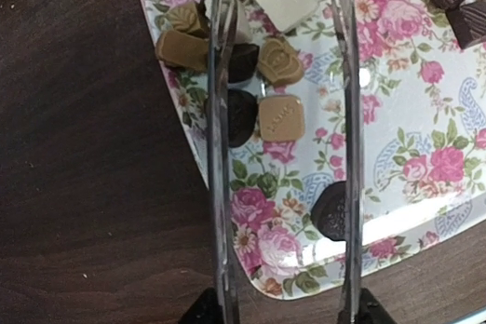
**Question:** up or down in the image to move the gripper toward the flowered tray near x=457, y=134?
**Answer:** Up

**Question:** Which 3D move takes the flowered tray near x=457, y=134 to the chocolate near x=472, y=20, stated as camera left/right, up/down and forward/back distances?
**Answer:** Right 7mm, up 68mm, back 17mm

